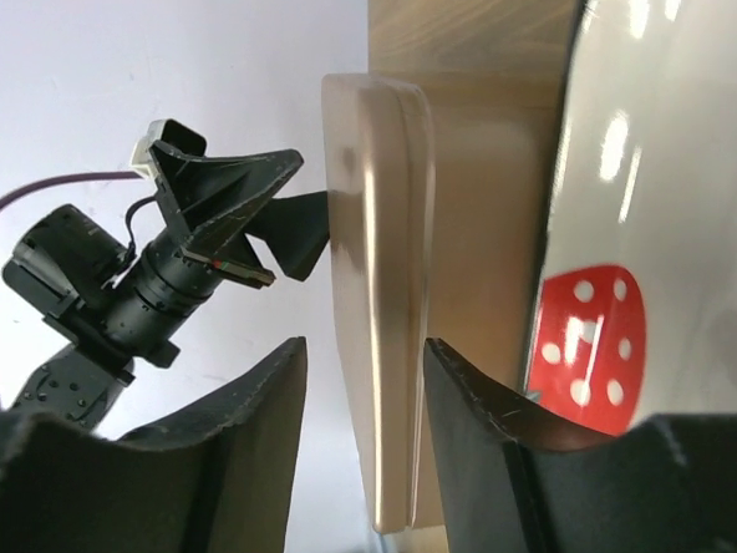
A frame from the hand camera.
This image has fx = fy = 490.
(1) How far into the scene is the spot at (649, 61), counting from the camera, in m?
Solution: 0.119 m
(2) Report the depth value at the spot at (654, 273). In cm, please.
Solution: 12.5 cm
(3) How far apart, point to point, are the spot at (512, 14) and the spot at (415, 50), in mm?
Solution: 150 mm
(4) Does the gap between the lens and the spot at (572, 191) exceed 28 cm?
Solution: nope
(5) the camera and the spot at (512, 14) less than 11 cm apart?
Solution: nope
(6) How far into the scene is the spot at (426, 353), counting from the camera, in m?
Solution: 0.146 m
